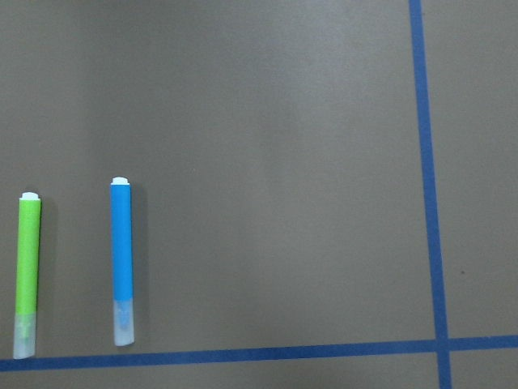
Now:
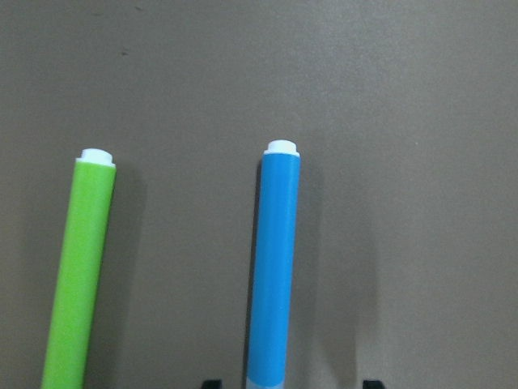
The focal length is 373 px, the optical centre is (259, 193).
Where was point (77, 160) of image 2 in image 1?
[20, 199]
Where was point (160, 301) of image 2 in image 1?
[69, 269]
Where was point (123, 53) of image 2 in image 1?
[43, 143]
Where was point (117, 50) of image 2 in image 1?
[40, 142]
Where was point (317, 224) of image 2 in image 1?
[147, 224]
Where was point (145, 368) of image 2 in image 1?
[63, 304]
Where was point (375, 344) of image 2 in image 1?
[181, 285]
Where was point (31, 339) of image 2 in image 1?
[7, 292]
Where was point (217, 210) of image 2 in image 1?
[95, 220]
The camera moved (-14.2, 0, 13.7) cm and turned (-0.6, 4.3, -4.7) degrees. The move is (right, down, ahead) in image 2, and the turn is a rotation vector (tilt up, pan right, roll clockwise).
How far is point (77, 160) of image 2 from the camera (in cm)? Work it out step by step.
Match in image 1: (20, 199)
Lens distortion: small
Without the rotation = (20, 199) rotated by (0.6, -4.3, 4.7) degrees = (-21, 173)
Shift in x = -21 - 77 = -98 px
Pixels from centre = -21 - 259 = -280 px
Depth = (focal length * move right - pixels from centre * move ahead) / shift = (373 * (-14.2) - (-280) * 13.7) / (-98) = (-5296.6 - (-3836)) / (-98) = -1460.6 / (-98) = 14.9 cm
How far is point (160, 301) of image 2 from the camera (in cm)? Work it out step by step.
Match in image 1: (69, 269)
Lens distortion: small
Without the rotation = (69, 269) rotated by (0.6, -4.3, 4.7) degrees = (27, 251)
Shift in x = 27 - 160 = -133 px
Pixels from centre = 27 - 259 = -232 px
Depth = (focal length * move right - pixels from centre * move ahead) / shift = (373 * (-14.2) - (-232) * 13.7) / (-133) = (-5296.6 - (-3178.4)) / (-133) = -2118.2 / (-133) = 15.9 cm
